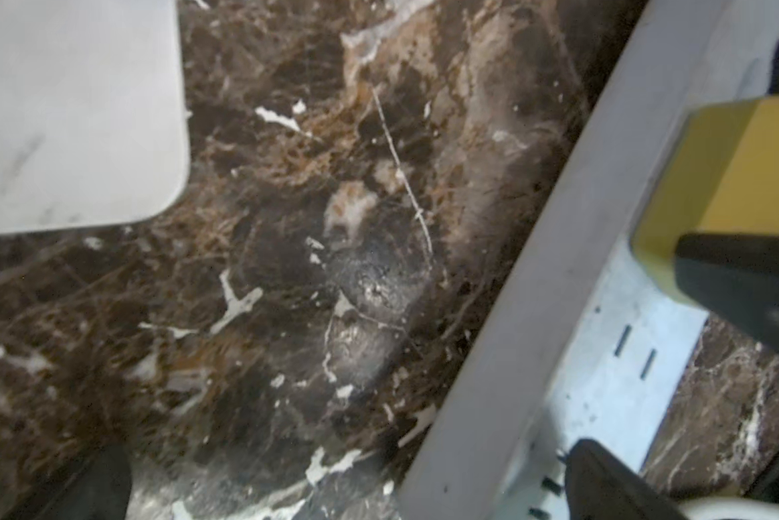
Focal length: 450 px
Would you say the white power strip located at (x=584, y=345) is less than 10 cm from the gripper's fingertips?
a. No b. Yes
b
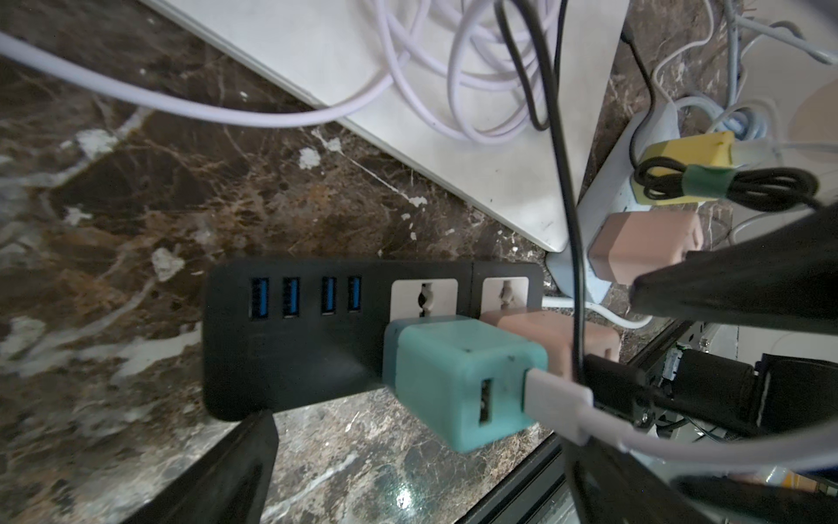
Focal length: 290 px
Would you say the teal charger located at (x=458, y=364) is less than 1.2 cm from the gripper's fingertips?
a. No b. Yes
a
